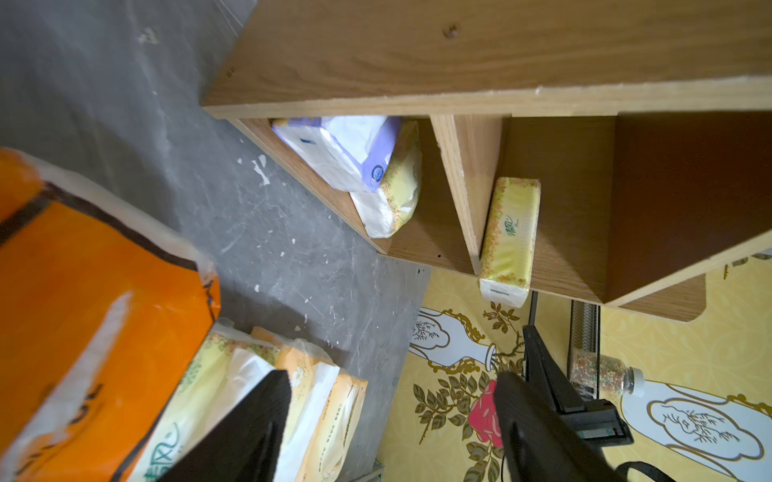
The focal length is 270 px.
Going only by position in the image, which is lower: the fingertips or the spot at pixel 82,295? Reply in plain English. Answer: In the image, the fingertips appear lower than the spot at pixel 82,295.
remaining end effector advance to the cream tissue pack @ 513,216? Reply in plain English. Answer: Looks like 21.7 cm.
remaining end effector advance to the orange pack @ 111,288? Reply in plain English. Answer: Looks like 1.6 cm.
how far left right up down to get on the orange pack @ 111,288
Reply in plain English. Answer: Move the gripper 10.0 cm to the left and 2.8 cm up.
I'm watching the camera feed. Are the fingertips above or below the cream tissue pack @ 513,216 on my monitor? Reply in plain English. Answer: The fingertips appear below the cream tissue pack @ 513,216 in the image.
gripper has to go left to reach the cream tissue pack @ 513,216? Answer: no
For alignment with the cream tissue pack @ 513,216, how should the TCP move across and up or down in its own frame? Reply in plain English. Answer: The in-plane displacement from the gripper axis to the cream tissue pack @ 513,216 amounts to 14.1 cm to the right and 3.3 cm down.
